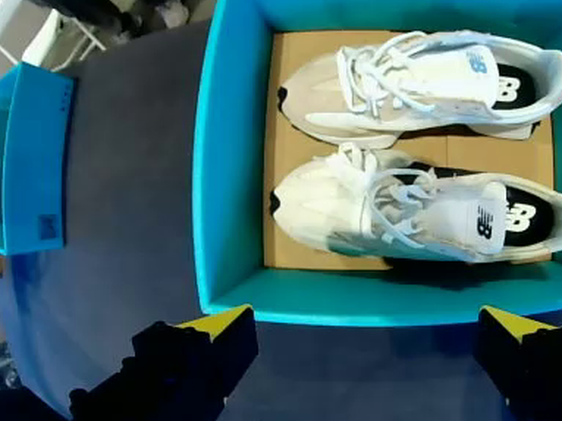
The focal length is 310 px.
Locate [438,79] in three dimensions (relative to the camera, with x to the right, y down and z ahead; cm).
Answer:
(12.2, -10.7, 21.0)

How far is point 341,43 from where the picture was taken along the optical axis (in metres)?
0.32

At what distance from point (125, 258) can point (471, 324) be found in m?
0.48

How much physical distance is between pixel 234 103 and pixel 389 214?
0.17 metres

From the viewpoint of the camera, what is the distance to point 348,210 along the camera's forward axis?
249mm

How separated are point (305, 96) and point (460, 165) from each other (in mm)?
184

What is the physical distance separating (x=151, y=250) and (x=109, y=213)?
10.3 cm

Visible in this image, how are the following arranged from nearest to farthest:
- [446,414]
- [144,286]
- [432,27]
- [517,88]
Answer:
1. [517,88]
2. [432,27]
3. [446,414]
4. [144,286]

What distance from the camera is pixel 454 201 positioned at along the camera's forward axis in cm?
20.3

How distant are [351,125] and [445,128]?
0.12 m

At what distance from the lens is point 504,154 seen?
0.28 meters

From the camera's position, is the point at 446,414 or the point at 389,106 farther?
the point at 446,414

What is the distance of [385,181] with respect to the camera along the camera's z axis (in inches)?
9.21

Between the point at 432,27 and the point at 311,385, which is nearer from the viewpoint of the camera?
the point at 432,27

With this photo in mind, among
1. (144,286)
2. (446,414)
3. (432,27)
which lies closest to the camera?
(432,27)

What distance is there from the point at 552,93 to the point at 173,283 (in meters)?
0.48

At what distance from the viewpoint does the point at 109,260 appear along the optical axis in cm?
43.8

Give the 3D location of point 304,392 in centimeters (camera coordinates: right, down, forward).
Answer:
(1.6, 24.1, 36.2)

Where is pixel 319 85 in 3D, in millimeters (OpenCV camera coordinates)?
(30, -112, 263)

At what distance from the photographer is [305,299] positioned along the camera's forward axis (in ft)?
0.80

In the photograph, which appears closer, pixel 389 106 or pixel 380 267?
pixel 389 106

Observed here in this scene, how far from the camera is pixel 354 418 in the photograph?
0.35 metres

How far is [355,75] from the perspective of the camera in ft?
0.79
